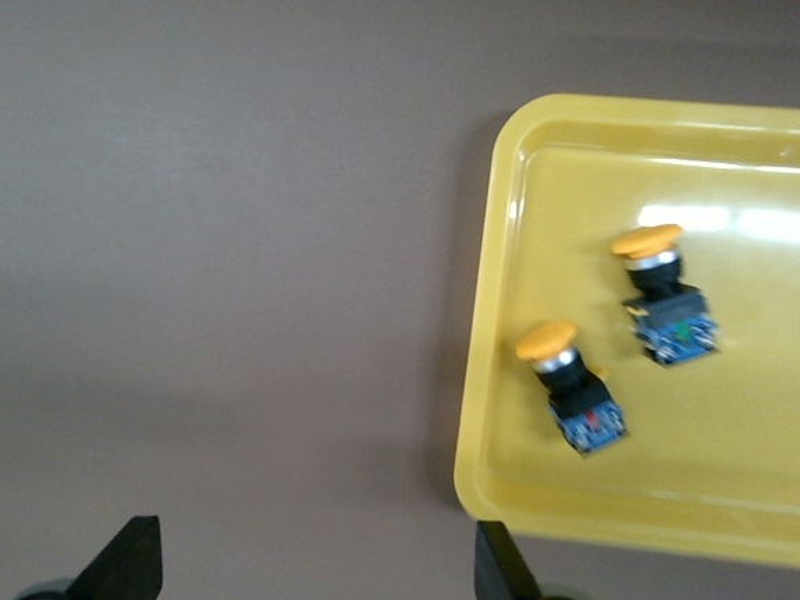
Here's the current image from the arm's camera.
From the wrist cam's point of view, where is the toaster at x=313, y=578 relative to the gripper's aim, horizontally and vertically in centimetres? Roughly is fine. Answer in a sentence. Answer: No toaster in view, so I can't say.
